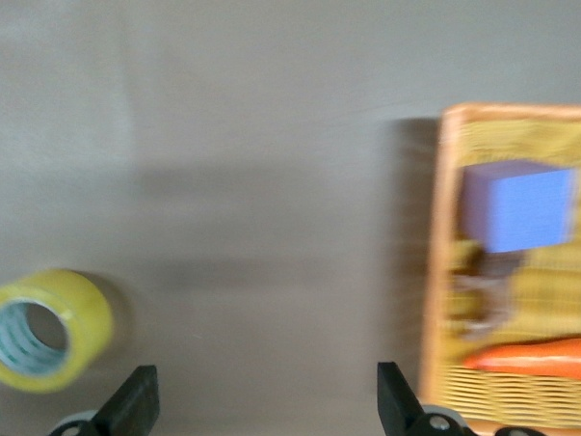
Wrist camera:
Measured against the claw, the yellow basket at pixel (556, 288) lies right.
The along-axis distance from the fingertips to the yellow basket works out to 20 centimetres.
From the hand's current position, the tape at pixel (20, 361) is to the left.
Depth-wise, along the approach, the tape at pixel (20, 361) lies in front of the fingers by 18 centimetres.
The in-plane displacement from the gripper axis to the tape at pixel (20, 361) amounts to 25 centimetres to the left and 8 centimetres down.
